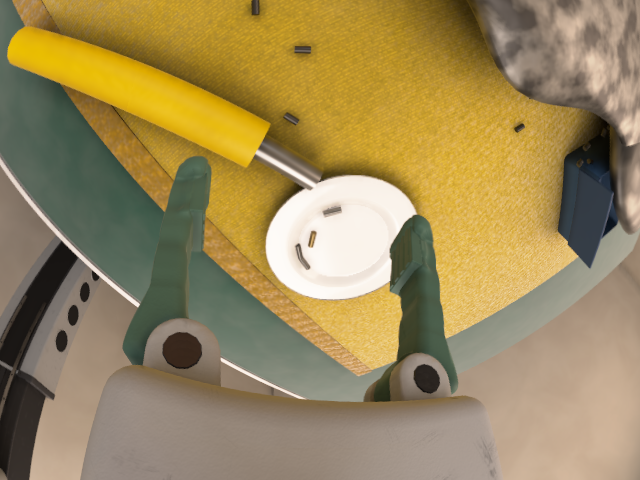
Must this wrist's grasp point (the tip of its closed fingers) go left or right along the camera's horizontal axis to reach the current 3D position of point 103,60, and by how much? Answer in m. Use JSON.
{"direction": "left", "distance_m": 0.138}

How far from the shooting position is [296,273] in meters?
0.264

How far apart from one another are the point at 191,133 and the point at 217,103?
26mm

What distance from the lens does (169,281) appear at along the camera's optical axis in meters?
0.065

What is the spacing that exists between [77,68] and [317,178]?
0.650 ft

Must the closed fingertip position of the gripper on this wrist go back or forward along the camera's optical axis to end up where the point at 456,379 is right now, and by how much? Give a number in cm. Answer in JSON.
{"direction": "back", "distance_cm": 6.6}

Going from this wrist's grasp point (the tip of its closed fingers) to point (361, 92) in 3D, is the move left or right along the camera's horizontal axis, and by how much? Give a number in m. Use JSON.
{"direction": "right", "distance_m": 0.037}

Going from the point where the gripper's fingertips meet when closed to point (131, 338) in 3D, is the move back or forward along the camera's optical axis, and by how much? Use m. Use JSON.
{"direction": "back", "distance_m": 0.086}

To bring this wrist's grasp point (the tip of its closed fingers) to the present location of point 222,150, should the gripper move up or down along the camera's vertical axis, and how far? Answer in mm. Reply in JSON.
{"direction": "up", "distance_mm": 42}

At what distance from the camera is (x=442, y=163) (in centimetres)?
21.7

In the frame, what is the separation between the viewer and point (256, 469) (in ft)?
0.094

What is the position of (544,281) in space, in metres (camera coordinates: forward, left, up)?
(0.375, -0.429, -0.079)

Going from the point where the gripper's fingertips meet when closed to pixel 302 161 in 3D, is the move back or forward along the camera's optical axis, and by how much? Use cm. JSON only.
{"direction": "forward", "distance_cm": 4.6}

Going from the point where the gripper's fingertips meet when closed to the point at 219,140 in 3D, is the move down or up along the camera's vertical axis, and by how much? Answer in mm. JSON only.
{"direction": "up", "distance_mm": 47}

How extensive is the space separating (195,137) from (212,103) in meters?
0.025

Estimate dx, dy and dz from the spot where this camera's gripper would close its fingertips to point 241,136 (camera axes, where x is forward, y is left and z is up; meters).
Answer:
(0.020, 0.044, 0.049)

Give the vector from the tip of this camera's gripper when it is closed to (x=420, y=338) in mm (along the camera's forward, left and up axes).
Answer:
(-55, -39, -50)

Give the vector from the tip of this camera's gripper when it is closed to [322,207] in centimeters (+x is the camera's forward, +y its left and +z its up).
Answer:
(8.9, -0.8, 1.1)

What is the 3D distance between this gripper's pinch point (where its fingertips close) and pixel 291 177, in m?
0.059

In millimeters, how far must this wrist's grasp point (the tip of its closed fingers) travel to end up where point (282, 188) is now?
91
